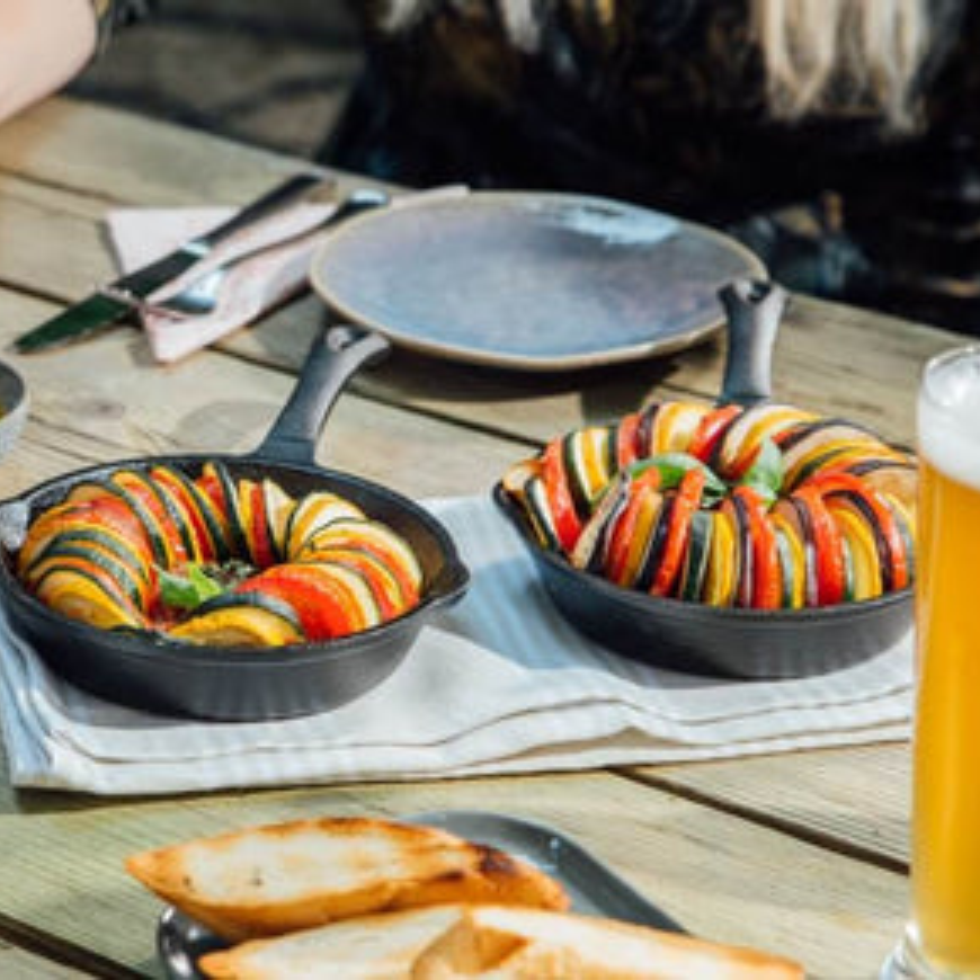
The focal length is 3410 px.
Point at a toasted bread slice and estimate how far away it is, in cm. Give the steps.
Location: (332, 873)
Opposite edges: (130, 873), (549, 876)
Apparent span = √((549 - 130)² + (876 - 873)²) = 419 px
Actual span ≈ 13.8 cm
Distance from the camera = focal length · actual span / apparent span = 3410 · 13.8 / 419 = 112.3 cm
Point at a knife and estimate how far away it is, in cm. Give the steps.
Location: (157, 272)
Opposite edges: (21, 353), (322, 177)
Apparent span = √((322 - 21)² + (353 - 177)²) = 349 px
Actual span ≈ 16.7 cm
Distance from the camera = focal length · actual span / apparent span = 3410 · 16.7 / 349 = 163.2 cm
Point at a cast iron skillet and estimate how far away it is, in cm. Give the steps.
Location: (238, 667)
Opposite edges: (49, 660), (417, 505)
Apparent span = √((417 - 49)² + (660 - 505)²) = 399 px
Actual span ≈ 14.8 cm
Distance from the camera = focal length · actual span / apparent span = 3410 · 14.8 / 399 = 126.5 cm
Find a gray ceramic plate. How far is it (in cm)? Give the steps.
Location: (528, 278)
Opposite edges: (312, 272), (762, 275)
Apparent span = √((762 - 312)² + (275 - 272)²) = 450 px
Actual span ≈ 22.1 cm
Distance from the camera = focal length · actual span / apparent span = 3410 · 22.1 / 450 = 167.5 cm
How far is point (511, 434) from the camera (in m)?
1.545
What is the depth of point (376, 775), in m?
1.258
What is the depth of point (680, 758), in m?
1.281
